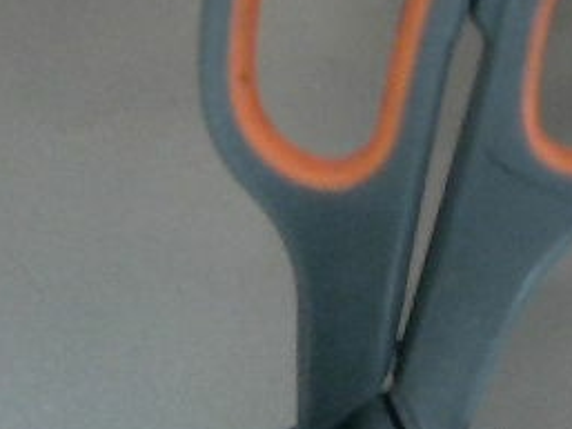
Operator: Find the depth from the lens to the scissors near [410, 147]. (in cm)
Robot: 15.3
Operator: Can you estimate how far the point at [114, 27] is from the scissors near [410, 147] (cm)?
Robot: 7.4
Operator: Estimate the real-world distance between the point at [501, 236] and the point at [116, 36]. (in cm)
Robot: 8.8
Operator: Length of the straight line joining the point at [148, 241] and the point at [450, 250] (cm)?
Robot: 8.0
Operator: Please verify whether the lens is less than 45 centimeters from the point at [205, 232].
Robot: yes
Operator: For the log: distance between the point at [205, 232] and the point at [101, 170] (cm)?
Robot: 2.5
